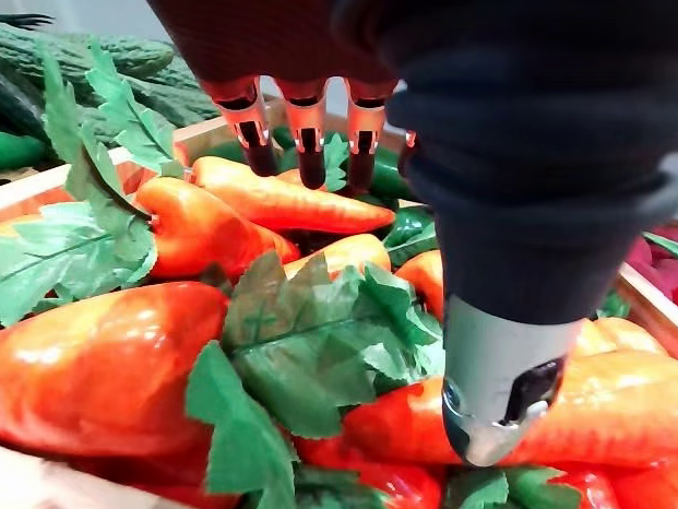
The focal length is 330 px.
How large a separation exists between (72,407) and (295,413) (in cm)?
5.6

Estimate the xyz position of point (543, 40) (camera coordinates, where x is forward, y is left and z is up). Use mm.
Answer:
(43, -26, 28)

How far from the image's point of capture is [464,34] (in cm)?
4.6

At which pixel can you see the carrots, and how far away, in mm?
(97, 362), 79 mm

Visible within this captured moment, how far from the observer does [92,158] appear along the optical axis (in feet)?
0.411

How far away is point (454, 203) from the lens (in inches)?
2.15

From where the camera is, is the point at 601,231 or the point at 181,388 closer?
the point at 601,231

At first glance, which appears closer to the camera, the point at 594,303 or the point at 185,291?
the point at 594,303

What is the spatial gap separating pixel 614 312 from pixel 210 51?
0.911 feet

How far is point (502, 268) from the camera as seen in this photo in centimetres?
5.5

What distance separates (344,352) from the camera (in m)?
0.106

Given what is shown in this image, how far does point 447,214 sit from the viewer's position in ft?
0.187

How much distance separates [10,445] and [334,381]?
0.082m

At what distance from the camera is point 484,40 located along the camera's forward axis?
45 millimetres

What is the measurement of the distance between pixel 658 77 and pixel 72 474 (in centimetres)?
13.1

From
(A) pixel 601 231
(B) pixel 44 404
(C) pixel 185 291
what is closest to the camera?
(A) pixel 601 231

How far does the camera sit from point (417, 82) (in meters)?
0.054

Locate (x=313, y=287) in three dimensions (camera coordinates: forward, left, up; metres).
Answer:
(0.115, 0.009, -0.012)
